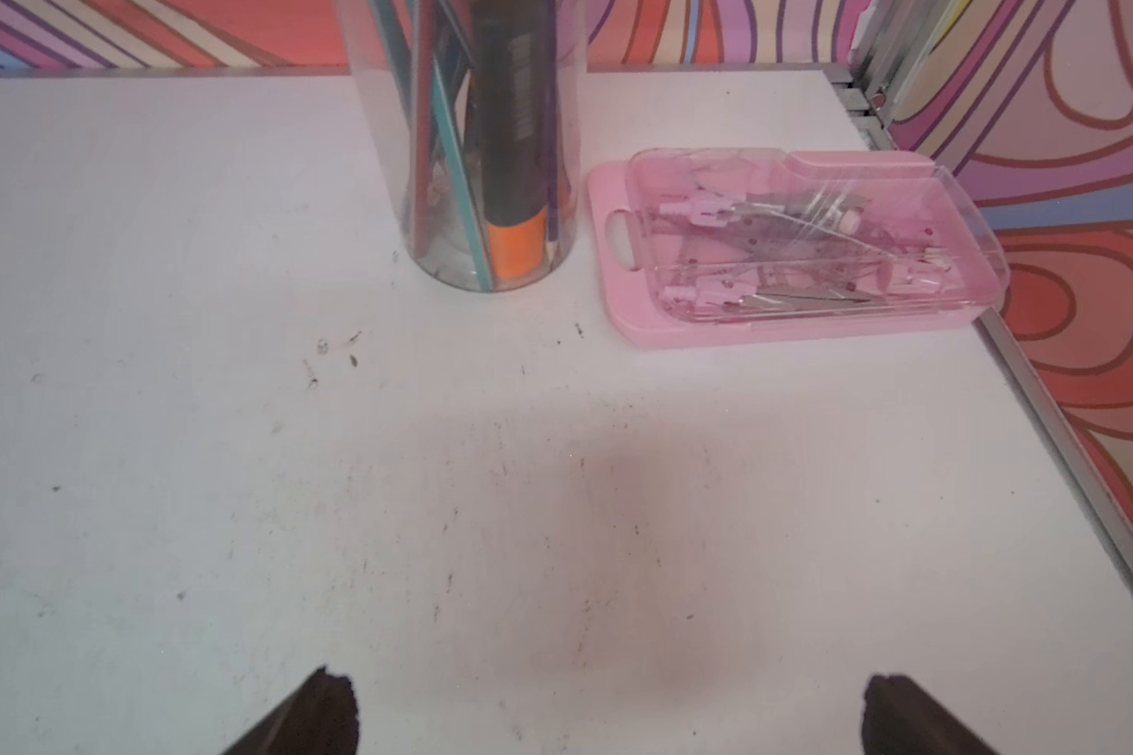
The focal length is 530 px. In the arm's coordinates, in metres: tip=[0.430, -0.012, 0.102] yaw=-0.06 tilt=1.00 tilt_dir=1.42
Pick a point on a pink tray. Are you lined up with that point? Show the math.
Pink tray: at (788, 248)
Going straight down, the gripper lands at: (586, 724)
Error right in the picture ≈ 0.096 m
Error up in the picture ≈ 0.201 m
Picture right, in the arm's axes = (cos(yaw), sin(yaw)) = (cos(-0.06), sin(-0.06)) = (0.998, -0.060)
Picture up, in the arm's axes = (-sin(yaw), cos(yaw)) = (0.060, 0.998)
Move = error right · picture right + error up · picture up = 0.096 · (0.998, -0.060) + 0.201 · (0.060, 0.998) = (0.108, 0.195) m
Target = tip + move = (0.430, -0.012) + (0.108, 0.195) = (0.538, 0.183) m
Length of the move = √(0.108² + 0.195²) = 0.223 m
Lined up (within 0.02 m)? 0.223 ≥ 0.02, so no
